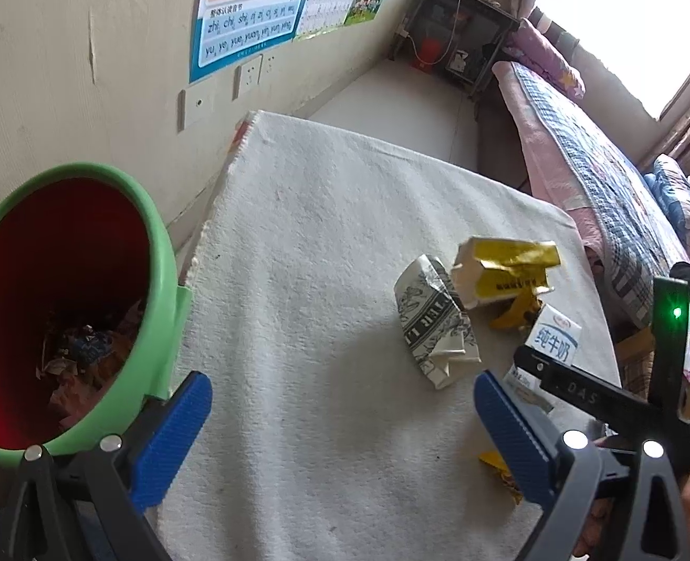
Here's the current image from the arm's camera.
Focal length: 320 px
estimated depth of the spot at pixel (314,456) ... 0.187 meters
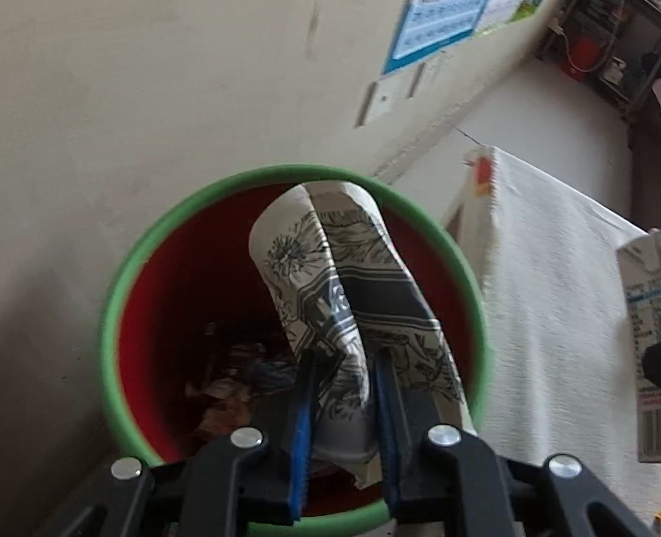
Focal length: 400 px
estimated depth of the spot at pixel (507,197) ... 0.372 meters
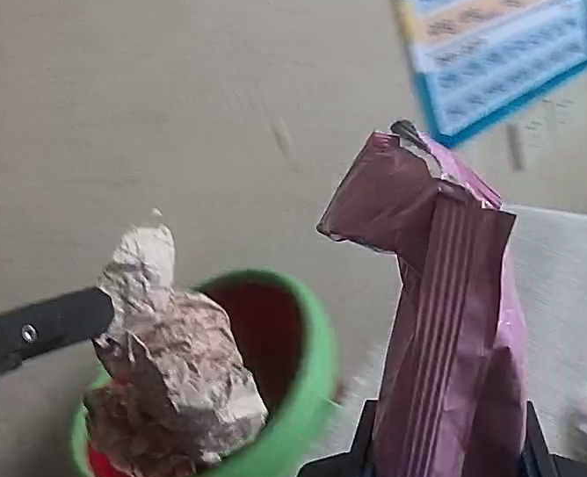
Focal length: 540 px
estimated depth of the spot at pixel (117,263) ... 0.213 meters
